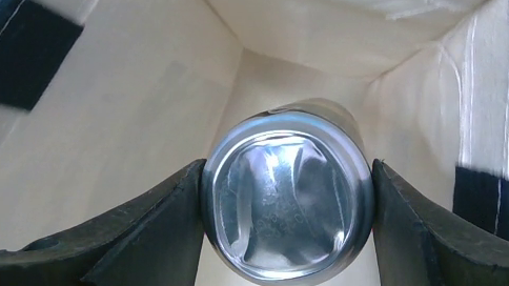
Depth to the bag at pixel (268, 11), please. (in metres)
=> 0.225 metres.
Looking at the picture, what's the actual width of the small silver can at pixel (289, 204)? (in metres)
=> 0.051 metres.
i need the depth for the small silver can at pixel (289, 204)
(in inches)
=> 4.7 inches.
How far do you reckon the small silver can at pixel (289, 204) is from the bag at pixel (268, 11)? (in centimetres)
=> 13.5 centimetres.
